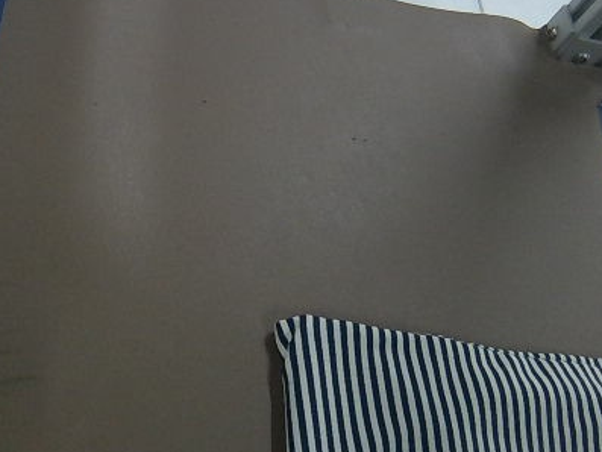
the spot at pixel x=241, y=32 camera distance - 16.8 in
the spot at pixel x=105, y=123 camera distance - 14.3 in
the spot at pixel x=319, y=254 camera distance - 14.6 in
